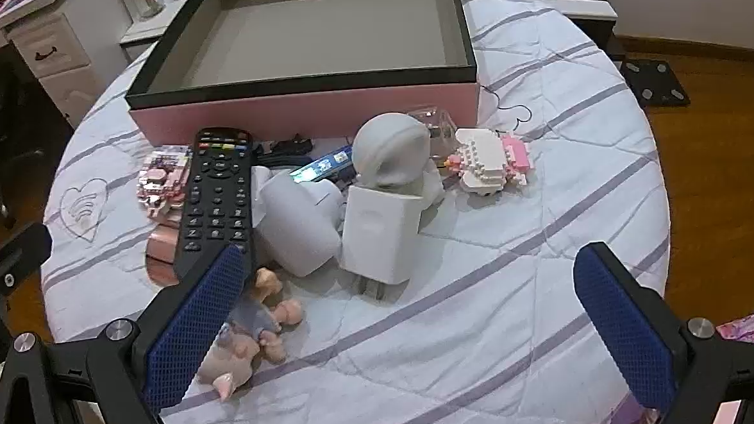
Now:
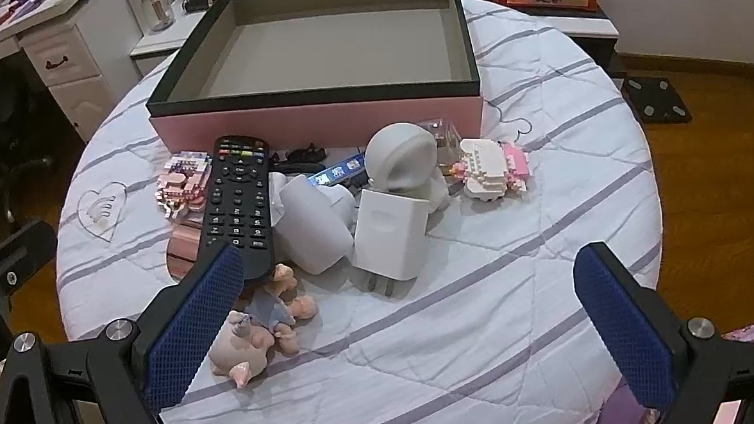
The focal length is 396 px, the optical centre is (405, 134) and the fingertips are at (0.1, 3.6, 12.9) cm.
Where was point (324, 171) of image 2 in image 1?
[311, 164]
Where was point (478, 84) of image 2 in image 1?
[474, 69]
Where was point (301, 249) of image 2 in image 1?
[285, 251]
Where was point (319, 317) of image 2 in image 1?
[306, 323]
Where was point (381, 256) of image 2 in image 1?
[370, 259]
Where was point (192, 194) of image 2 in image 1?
[172, 191]
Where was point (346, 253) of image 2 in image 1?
[334, 254]
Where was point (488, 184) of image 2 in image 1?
[485, 177]
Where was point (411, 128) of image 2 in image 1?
[402, 119]
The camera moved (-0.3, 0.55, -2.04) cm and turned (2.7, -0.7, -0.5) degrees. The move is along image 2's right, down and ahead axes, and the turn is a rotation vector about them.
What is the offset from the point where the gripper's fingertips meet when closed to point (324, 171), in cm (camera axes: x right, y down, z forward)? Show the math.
Same point in image 1: (311, 164)
Lens distortion: small
With the camera's turn undone = (311, 164) rotated by (-2.7, 0.7, 0.5) degrees = (315, 182)
Disparity in y = 182 - 171 = 11 px
Pixels from centre = 182 - 134 = 48 px
Depth = (focal length * move down - pixels from centre * move ahead) / disparity = (396 * 0.55 - 48 * (-2.04)) / 11 = (217.8 - (-97.92)) / 11 = 315.72 / 11 = 28.7 cm
Right of the camera ~ -6.0 cm
Down from the camera ~ 2.8 cm
Offset = (right, down, depth) - fingertips = (-6.0, 2.8, 28.7) - (0.1, 3.6, 12.9) = (-6.1, -0.8, 15.8) cm
Between the fingers? no
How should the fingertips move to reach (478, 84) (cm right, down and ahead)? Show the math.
Same point in image 1: (474, 69)
Lens distortion: small
With the camera's turn undone = (474, 69) rotated by (-2.7, 0.7, 0.5) degrees = (479, 89)
Disparity in y = 89 - 84 = 5 px, too small to triangulate
Depth by eye ~ 28.2 cm
Right of the camera = (x - centre x) * depth / focal length = (478 - 405) * 28.2 / 396 = 5.2 cm
Down from the camera = (y - centre y) * depth / focal length = (84 - 134) * 28.2 / 396 = -3.6 cm
Offset = (right, down, depth) - fingertips = (5.2, -3.6, 28.2) - (0.1, 3.6, 12.9) = (5.1, -7.2, 15.3) cm
Between the fingers? no
